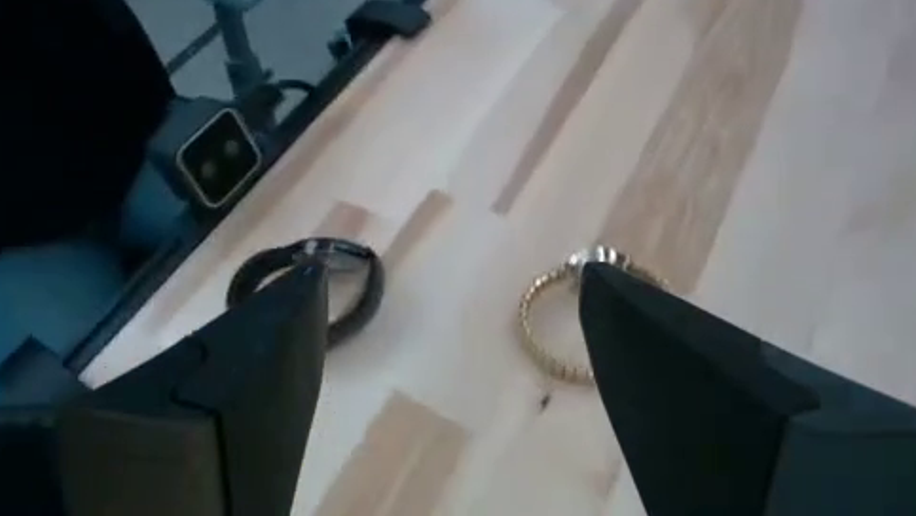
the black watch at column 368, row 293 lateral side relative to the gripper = left
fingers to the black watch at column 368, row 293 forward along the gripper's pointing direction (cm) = 14.3
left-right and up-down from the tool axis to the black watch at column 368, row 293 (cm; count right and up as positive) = [-2.3, -8.6]
